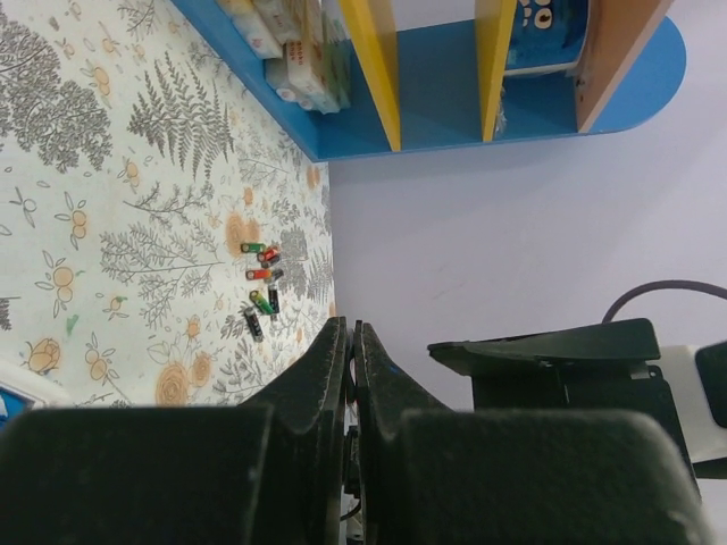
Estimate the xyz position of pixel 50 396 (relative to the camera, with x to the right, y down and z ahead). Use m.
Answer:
(-0.147, 0.058, 0.213)

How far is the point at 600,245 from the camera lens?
76.2 cm

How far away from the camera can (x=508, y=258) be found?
2.615 ft

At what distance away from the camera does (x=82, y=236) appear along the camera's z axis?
26.1cm

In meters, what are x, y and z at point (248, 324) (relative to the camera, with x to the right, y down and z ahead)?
(-0.112, 0.050, 0.467)

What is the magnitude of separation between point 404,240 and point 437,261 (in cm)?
7.3

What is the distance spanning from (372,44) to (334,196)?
424 mm

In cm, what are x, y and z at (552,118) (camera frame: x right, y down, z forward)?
(28.3, -22.6, 63.2)

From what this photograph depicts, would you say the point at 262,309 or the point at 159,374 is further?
the point at 262,309

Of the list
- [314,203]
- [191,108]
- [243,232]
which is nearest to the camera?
[191,108]

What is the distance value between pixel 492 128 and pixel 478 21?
140mm

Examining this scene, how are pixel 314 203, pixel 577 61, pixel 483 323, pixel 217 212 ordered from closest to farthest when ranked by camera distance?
pixel 217 212 → pixel 577 61 → pixel 314 203 → pixel 483 323

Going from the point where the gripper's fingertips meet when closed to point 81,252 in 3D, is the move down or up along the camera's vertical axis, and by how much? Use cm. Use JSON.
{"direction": "up", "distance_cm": 3.2}

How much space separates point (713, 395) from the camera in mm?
227

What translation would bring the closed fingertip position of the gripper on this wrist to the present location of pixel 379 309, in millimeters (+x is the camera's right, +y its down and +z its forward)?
(50, 44, 702)

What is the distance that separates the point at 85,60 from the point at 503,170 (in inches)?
26.88

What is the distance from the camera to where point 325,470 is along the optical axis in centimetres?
5.1

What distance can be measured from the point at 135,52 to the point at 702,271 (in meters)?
0.854

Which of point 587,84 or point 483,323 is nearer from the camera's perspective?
point 587,84

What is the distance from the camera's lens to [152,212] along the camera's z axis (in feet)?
1.068

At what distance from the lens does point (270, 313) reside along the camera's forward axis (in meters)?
0.512

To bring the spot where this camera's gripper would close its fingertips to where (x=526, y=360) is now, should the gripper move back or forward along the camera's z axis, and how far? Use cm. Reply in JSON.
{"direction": "forward", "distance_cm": 7.1}

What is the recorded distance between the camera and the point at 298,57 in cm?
49.4

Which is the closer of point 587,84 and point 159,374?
point 159,374

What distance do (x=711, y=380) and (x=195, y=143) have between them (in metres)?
0.397

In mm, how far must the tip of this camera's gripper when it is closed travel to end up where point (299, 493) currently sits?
100

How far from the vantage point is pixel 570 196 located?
771mm
